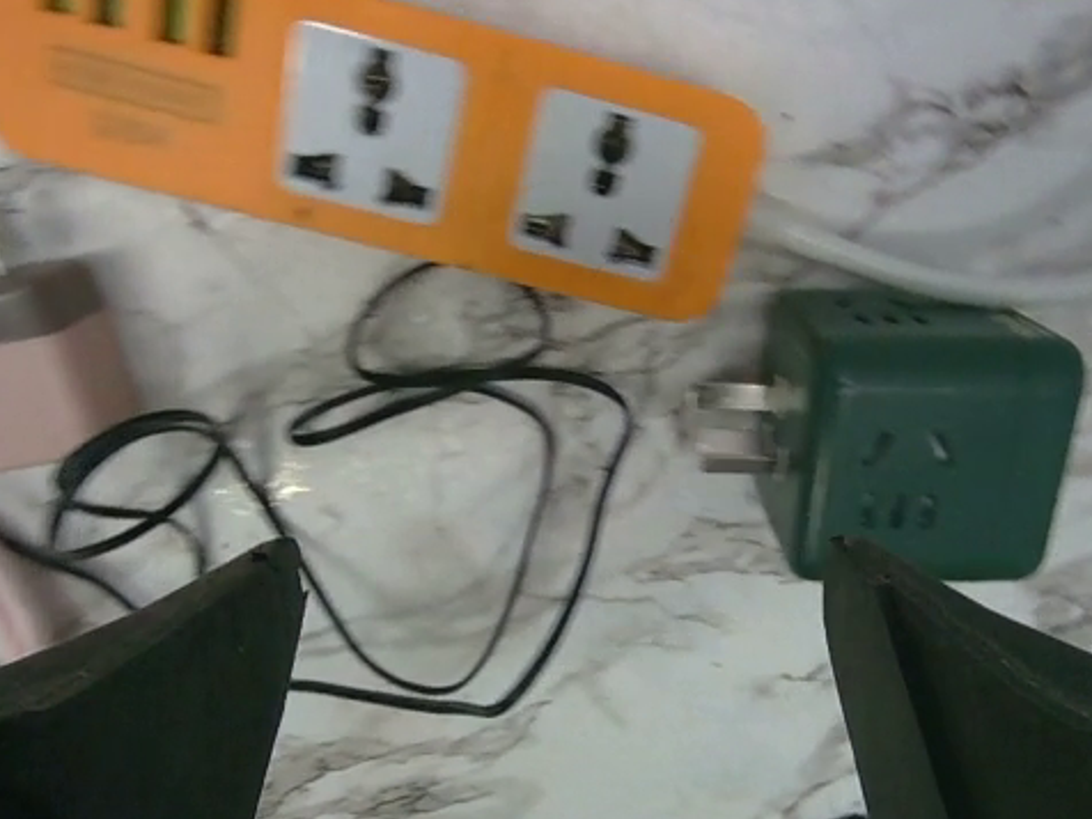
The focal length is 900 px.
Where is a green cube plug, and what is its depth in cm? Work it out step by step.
Location: (918, 439)
Edges: (691, 431), (1071, 437)
Apparent size = sqrt((1071 - 691)**2 + (437 - 431)**2) = 380 px
Physical size ~ 8.6 cm
Distance from the camera = focal length * physical size / apparent size = 900 * 8.6 / 380 = 20.4 cm
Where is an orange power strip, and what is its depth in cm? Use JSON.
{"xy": [368, 108], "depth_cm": 18.4}
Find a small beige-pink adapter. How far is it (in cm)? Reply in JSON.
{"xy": [3, 363], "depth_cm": 20.6}
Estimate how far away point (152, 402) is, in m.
0.239
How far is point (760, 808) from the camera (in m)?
0.298
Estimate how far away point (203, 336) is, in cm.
23.2
